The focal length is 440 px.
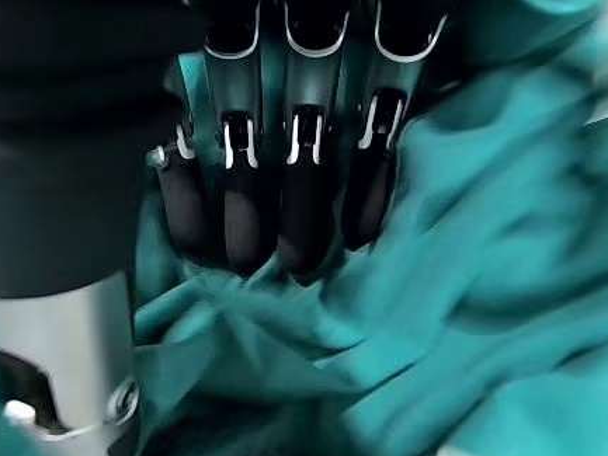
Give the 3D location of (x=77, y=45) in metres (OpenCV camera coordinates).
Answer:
(-0.023, -0.019, 0.048)

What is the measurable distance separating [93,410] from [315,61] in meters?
0.084

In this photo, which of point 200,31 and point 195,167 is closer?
point 200,31

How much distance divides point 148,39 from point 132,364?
5.5 cm

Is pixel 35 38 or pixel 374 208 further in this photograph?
pixel 374 208

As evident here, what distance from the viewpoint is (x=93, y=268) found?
0.063 metres

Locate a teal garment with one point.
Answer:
[559, 282]

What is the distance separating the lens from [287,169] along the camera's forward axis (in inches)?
4.42

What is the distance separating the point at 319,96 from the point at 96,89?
63mm

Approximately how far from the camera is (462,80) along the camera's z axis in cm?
11.2

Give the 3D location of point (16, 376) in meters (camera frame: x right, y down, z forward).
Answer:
(-0.047, 0.024, 0.067)

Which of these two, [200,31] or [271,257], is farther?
[271,257]

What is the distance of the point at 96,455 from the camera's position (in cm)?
7.7

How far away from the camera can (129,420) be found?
0.079m

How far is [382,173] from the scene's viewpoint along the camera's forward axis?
10.7 centimetres

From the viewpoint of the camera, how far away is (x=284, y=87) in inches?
4.41

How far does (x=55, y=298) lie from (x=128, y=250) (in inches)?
0.49

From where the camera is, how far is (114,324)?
2.77 inches
